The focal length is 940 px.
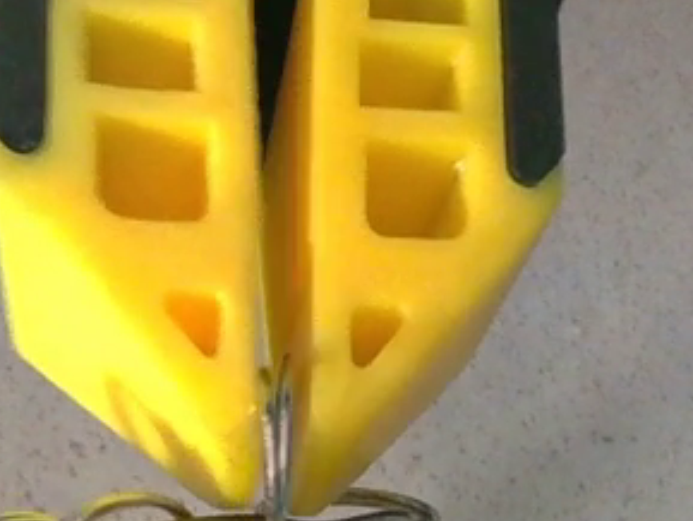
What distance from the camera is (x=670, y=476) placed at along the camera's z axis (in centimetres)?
41.8

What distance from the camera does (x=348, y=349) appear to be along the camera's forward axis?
86 mm

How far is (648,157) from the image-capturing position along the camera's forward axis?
56.6cm

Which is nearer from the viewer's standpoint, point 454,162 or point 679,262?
point 454,162

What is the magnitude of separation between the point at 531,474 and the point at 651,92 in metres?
0.308

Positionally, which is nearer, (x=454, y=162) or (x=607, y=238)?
(x=454, y=162)

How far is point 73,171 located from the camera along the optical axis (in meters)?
0.084

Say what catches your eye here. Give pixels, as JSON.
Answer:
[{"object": "keyring", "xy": [272, 474]}]

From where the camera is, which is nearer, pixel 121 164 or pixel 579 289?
pixel 121 164

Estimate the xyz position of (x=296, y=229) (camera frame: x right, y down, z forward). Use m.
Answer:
(-0.005, -0.003, 0.095)

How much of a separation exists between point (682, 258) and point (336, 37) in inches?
17.90

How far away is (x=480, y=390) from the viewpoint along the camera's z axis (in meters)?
0.425

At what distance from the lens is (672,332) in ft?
1.557

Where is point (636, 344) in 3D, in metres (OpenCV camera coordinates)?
(0.138, 0.040, 0.464)

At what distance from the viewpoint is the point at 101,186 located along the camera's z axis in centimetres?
8.8

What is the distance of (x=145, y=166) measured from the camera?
9.0 cm

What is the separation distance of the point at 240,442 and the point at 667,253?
46.6cm

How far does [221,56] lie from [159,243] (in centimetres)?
2.0
